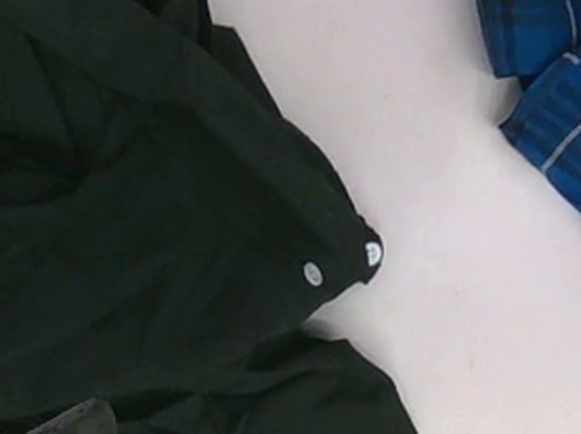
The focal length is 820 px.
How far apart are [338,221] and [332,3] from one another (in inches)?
6.39

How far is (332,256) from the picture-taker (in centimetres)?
37.4

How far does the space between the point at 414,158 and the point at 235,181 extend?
0.126m

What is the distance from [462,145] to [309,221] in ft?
0.426

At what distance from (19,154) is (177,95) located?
0.068 meters

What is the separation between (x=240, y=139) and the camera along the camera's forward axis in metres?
0.339

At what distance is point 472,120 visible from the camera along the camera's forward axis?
450 mm

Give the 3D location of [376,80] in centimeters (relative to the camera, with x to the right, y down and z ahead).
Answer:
(4.8, -7.3, 45.5)

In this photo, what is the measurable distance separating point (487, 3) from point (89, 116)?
0.731ft

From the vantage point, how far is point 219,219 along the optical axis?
343mm

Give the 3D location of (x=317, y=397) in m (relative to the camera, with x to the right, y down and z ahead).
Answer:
(0.013, 0.082, 0.368)

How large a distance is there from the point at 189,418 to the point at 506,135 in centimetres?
22.9

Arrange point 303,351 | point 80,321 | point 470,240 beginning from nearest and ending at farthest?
point 80,321, point 303,351, point 470,240

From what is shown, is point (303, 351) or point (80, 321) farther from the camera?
point (303, 351)

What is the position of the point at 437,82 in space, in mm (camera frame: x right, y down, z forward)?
(82, -74, 459)

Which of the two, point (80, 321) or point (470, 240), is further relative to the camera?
point (470, 240)

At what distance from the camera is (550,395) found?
1.268ft

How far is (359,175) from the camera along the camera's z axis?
0.429 meters

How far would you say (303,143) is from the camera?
40.9 centimetres

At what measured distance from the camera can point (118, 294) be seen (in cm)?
30.8

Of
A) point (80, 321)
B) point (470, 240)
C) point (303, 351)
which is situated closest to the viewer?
point (80, 321)

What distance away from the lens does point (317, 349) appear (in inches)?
14.58
